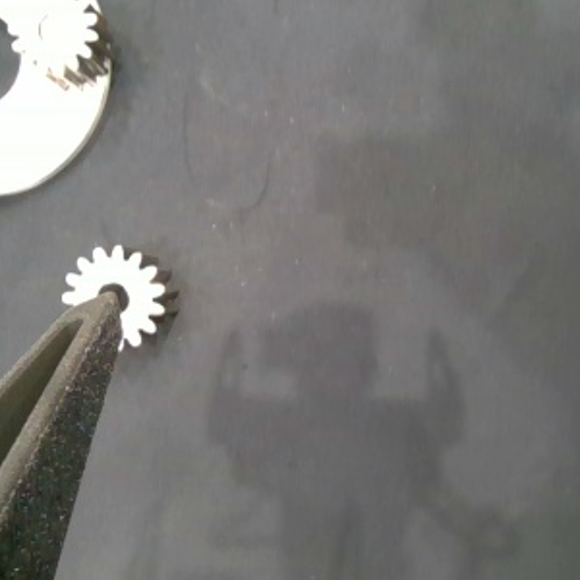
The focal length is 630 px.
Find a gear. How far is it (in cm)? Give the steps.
Location: (124, 273)
Edge pixels: (79, 258), (161, 320)
Size in the image = √((161 − 79)² + (320 − 258)²) = 103 px
True size ≈ 5.4 cm
Depth = focal length × true size ÷ size in the image = 630 × 5.4 ÷ 103 = 33.0 cm
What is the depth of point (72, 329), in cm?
11.1
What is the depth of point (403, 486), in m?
0.333
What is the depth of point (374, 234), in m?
0.325
